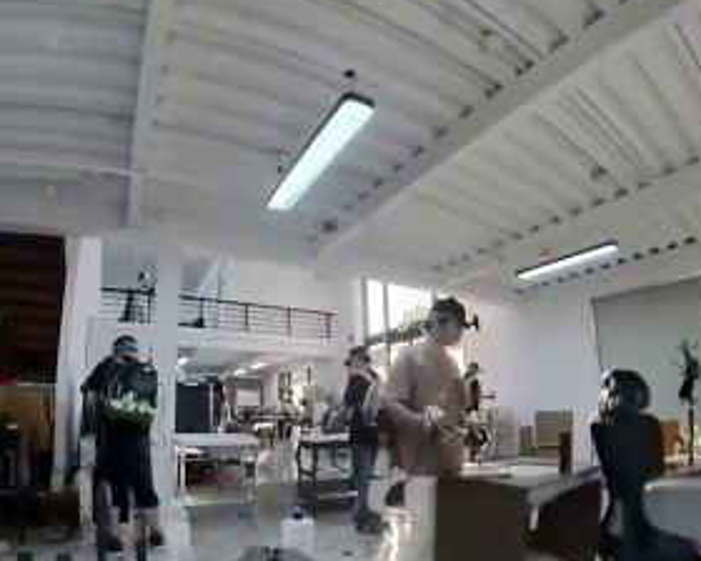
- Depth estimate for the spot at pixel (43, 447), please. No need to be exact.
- around 2.2 m
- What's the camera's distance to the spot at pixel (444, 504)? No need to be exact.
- around 1.5 m
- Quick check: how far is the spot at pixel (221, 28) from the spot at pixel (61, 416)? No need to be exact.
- around 3.1 m
